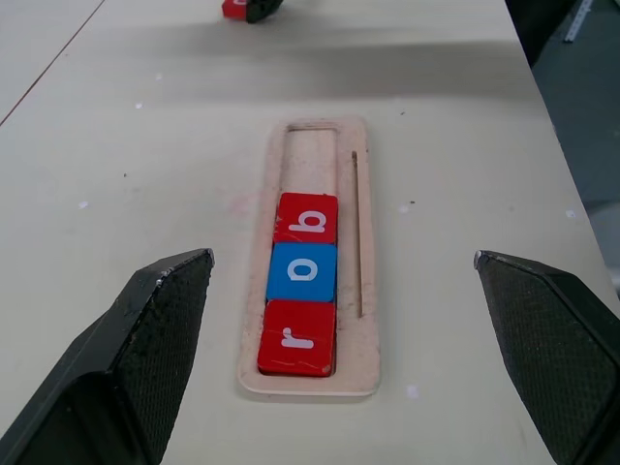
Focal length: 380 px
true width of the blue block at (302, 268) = 3.0cm
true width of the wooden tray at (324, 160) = 5.8cm
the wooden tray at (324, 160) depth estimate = 22.1cm
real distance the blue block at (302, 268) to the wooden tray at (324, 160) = 7.7cm
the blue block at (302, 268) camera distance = 17.2cm
